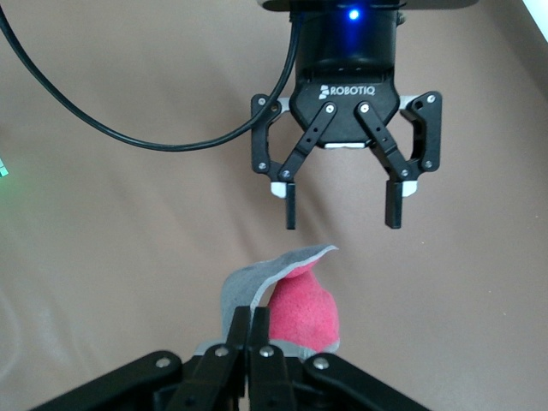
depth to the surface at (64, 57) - 59.9 cm.
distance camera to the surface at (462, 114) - 55.7 cm.
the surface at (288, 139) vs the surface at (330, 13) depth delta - 33.4 cm.
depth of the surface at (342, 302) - 54.1 cm.
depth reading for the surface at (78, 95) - 59.1 cm.
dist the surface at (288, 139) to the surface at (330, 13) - 33.5 cm.
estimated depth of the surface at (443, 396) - 52.2 cm.
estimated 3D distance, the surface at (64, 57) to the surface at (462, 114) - 71.3 cm.
